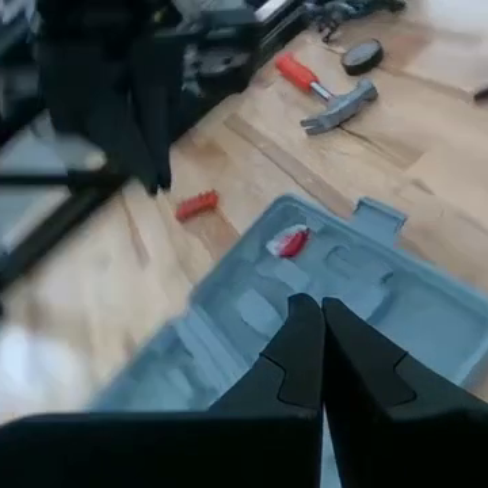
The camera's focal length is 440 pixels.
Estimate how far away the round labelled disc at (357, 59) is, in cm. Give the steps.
Real size ≈ 4.1 cm
Edge pixels: (343, 67), (381, 48)
Apparent size = √((381 − 343)² + (67 − 48)²) = 42 px
Depth = focal length × real size / apparent size = 440 × 4.1 / 42 = 43.0 cm
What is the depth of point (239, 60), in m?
0.280
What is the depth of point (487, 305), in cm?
22.3
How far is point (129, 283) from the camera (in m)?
0.452
